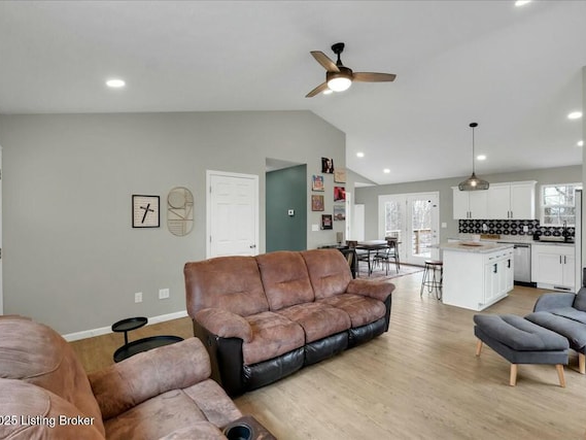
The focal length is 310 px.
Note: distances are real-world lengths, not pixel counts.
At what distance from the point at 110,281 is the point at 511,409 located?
4.22 meters

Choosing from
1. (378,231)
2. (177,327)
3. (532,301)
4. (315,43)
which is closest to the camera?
(315,43)

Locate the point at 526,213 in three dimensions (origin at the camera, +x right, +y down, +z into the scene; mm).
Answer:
(5071, -131, 6359)

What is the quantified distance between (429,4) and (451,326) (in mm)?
3511

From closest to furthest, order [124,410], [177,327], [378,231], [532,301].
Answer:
[124,410] → [177,327] → [532,301] → [378,231]

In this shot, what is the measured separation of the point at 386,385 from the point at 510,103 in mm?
4399

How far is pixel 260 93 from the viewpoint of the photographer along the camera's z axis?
4.05 metres

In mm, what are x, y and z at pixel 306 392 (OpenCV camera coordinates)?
(112, 1376, 2436)

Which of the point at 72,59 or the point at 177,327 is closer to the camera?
the point at 72,59

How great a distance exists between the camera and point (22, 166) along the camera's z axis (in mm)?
3417

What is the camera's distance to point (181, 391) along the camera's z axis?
66.2 inches

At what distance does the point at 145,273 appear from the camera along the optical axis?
409cm

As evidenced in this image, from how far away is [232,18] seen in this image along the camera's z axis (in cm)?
229

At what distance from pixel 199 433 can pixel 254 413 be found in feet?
4.35

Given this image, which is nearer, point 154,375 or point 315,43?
point 154,375

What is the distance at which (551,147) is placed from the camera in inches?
215

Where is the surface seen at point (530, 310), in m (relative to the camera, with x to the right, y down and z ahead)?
(3.54, 1.35, 4.36)

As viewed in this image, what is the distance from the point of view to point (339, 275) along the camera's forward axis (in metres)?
3.73

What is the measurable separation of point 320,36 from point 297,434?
3200 mm

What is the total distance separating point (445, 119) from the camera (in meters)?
5.07

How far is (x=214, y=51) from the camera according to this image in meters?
2.72

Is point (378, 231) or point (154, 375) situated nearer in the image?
point (154, 375)

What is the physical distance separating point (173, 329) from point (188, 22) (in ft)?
11.0
